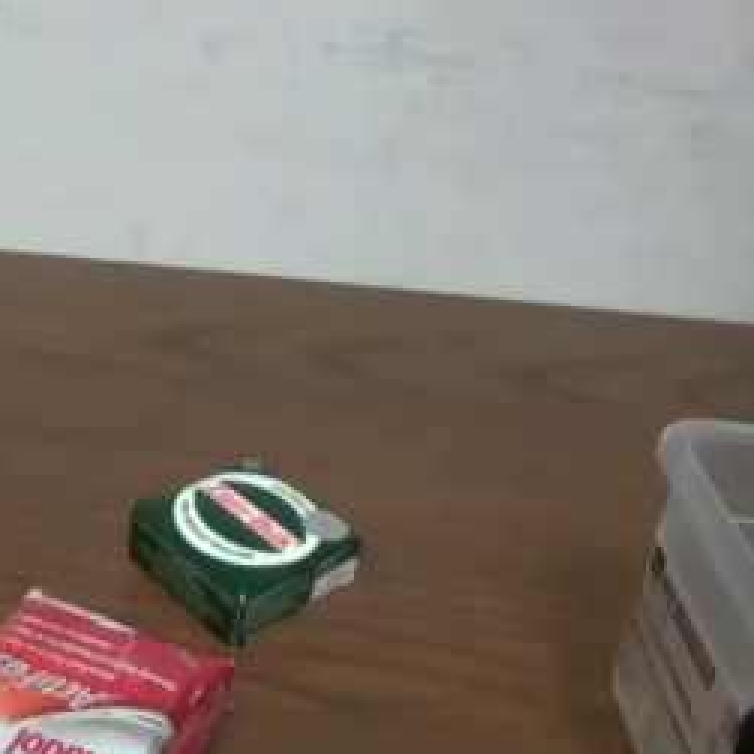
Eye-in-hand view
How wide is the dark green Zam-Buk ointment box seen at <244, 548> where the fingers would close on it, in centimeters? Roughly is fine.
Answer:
around 6 centimeters
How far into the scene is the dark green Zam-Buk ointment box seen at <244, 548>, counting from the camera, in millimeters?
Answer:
around 348 millimeters
